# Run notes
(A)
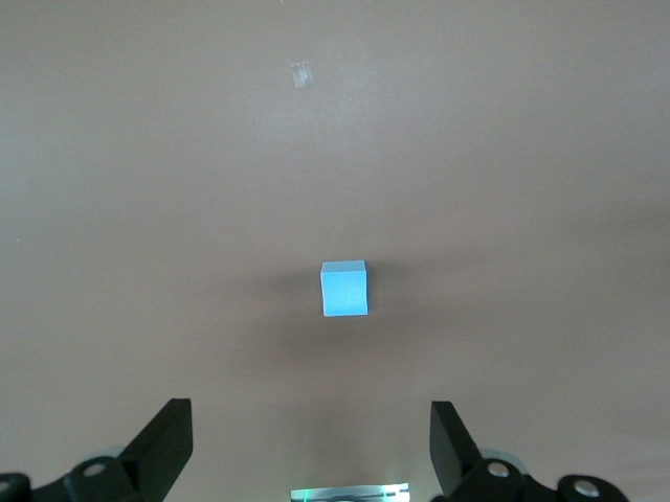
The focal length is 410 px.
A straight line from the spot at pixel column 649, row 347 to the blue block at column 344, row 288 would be 47.3 centimetres long.
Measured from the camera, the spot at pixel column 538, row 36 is 51.3 centimetres away.
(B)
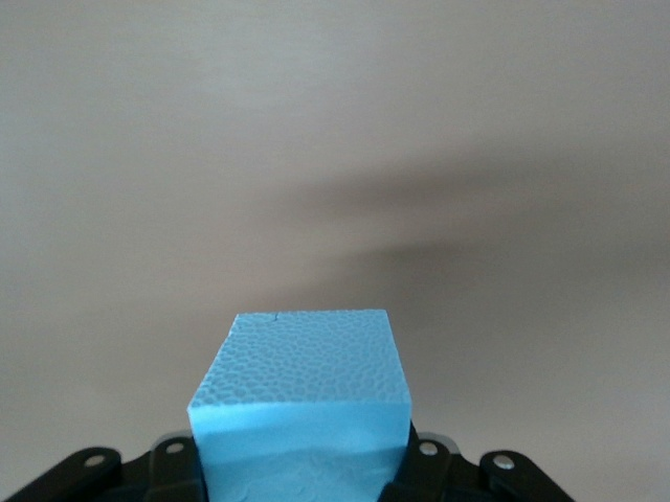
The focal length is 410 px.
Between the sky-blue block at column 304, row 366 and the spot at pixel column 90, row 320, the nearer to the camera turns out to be the sky-blue block at column 304, row 366.
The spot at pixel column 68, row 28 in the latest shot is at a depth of 28.3 centimetres.
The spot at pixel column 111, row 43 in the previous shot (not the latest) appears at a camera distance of 52.7 centimetres.
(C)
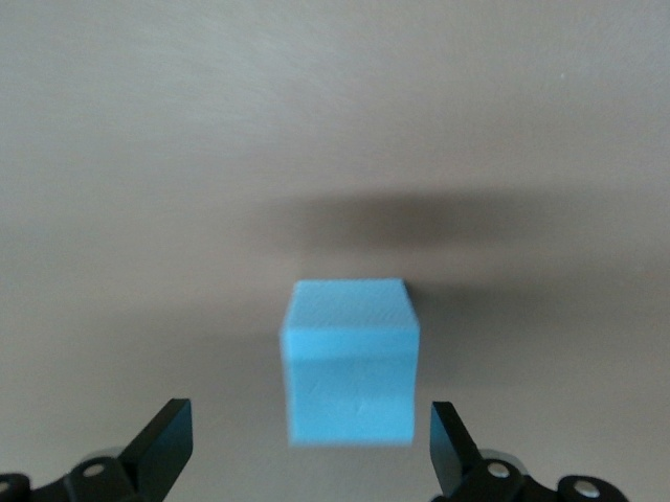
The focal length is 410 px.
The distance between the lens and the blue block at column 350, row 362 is 16.1 centimetres.
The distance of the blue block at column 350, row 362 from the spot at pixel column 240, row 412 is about 12.6 centimetres.
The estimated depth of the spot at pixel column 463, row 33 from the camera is 18.6 centimetres.
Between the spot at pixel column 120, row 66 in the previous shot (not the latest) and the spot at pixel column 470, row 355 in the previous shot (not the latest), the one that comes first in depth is the spot at pixel column 120, row 66 in the previous shot (not the latest).
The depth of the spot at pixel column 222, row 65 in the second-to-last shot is 28.9 centimetres.
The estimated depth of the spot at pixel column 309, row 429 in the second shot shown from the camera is 10.5 centimetres.
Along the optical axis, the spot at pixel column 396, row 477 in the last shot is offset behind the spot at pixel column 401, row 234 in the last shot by 5.2 centimetres.
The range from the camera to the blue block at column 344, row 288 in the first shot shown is 53.1 centimetres.
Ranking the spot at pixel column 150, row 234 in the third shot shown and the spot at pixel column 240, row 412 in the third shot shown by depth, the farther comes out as the spot at pixel column 240, row 412 in the third shot shown.
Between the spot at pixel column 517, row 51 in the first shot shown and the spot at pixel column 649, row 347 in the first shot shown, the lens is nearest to the spot at pixel column 517, row 51 in the first shot shown.
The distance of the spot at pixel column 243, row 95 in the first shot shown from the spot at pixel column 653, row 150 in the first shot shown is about 55.4 centimetres.
